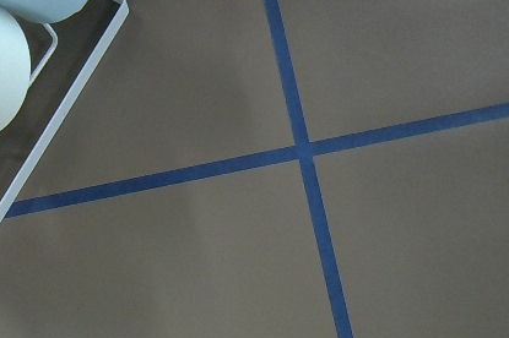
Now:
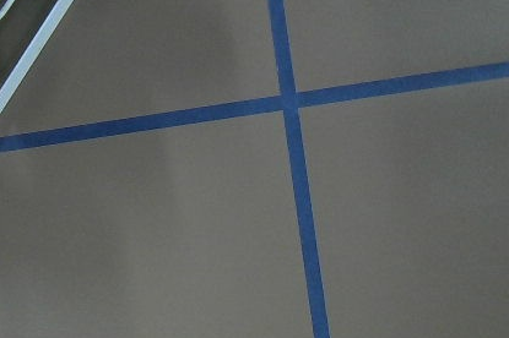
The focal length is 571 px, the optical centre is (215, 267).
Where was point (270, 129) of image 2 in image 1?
[287, 176]
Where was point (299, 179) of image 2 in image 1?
[319, 222]
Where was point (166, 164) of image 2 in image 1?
[190, 216]
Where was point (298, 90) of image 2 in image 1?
[311, 139]
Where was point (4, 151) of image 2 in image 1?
[33, 212]
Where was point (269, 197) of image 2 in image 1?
[291, 241]
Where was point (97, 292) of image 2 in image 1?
out of view
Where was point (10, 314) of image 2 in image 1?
out of view
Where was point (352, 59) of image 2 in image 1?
[359, 109]
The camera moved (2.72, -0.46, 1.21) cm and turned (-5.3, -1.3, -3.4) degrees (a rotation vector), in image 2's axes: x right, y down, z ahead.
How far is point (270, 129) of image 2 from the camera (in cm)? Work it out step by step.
Same point in image 1: (287, 176)
Lens distortion: small
Without the rotation = (287, 176) rotated by (5.3, 1.3, 3.4) degrees = (309, 125)
Parallax in x = 309 - 270 = 39 px
Pixels from centre = 309 - 215 = 94 px
Depth = (focal length * move right - pixels from centre * move ahead) / parallax = (571 * 2.72 - 94 * 1.21) / 39 = (1553.12 - 113.74) / 39 = 1439.38 / 39 = 36.9 cm
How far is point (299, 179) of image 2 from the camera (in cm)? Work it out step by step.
Same point in image 1: (319, 222)
Lens distortion: small
Without the rotation = (319, 222) rotated by (5.3, 1.3, 3.4) degrees = (338, 175)
Parallax in x = 338 - 299 = 39 px
Pixels from centre = 338 - 215 = 123 px
Depth = (focal length * move right - pixels from centre * move ahead) / parallax = (571 * 2.72 - 123 * 1.21) / 39 = (1553.12 - 148.83) / 39 = 1404.29 / 39 = 36.0 cm
